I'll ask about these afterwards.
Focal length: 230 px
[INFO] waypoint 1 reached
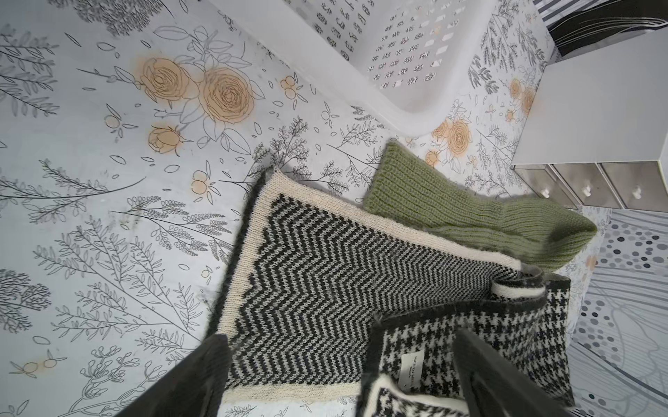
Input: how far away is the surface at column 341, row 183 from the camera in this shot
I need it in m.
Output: 0.241 m
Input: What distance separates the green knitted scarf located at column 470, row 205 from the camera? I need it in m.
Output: 0.334 m
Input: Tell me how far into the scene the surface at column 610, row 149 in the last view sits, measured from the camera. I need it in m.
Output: 0.287 m
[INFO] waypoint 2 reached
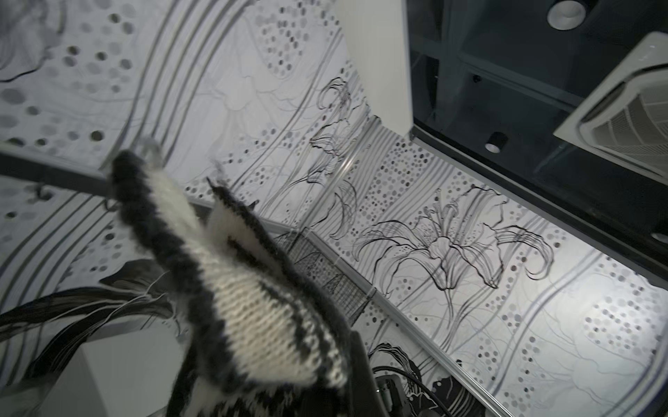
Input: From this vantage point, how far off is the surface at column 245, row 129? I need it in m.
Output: 0.516 m
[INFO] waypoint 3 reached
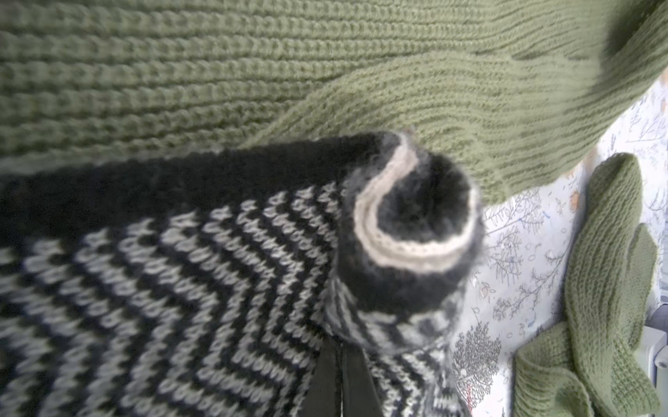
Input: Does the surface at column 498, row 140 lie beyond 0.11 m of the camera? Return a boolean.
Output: True
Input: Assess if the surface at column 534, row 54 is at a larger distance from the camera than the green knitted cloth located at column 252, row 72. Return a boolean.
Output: True
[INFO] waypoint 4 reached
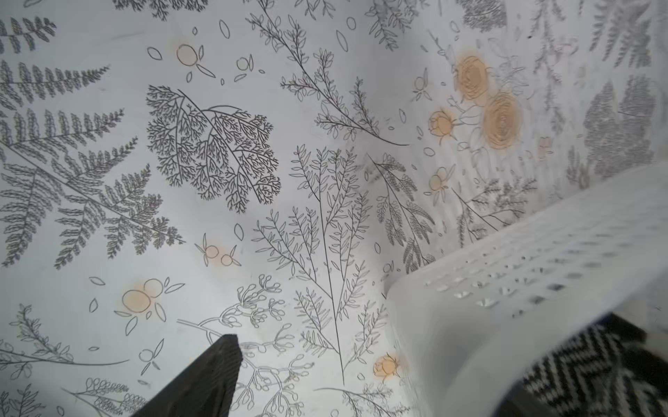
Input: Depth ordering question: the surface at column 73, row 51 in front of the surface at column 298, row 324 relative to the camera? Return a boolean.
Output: True
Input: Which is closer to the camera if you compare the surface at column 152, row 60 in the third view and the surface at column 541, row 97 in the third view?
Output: The surface at column 152, row 60 in the third view
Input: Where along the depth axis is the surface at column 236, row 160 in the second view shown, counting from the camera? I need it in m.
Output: 0.538 m
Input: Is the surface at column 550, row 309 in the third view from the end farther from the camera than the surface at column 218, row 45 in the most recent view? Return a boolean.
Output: True
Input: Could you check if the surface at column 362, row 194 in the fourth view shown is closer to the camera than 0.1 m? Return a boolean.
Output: False
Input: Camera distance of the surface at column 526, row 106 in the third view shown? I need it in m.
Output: 0.161 m
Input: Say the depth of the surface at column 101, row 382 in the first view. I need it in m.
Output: 0.173 m
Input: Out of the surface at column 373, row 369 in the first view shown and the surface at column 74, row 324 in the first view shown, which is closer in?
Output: The surface at column 74, row 324 in the first view shown
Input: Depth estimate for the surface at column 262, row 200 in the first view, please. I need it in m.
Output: 0.204 m
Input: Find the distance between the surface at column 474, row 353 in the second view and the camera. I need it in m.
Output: 0.725 m
